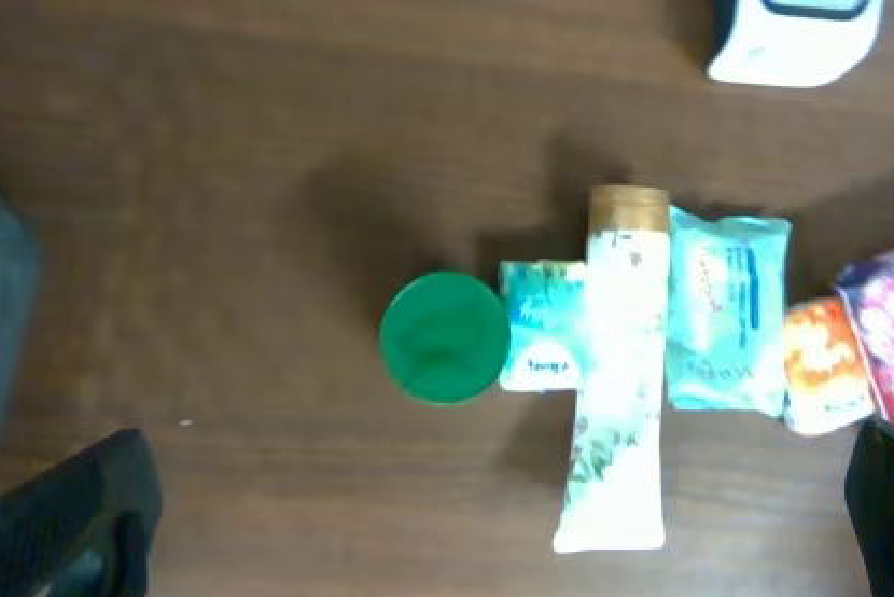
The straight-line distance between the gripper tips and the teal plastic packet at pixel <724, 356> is 0.351 metres.
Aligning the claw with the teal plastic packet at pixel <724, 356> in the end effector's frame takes 0.129 metres right and 0.187 metres down.
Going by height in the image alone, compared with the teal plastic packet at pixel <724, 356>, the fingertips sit lower.
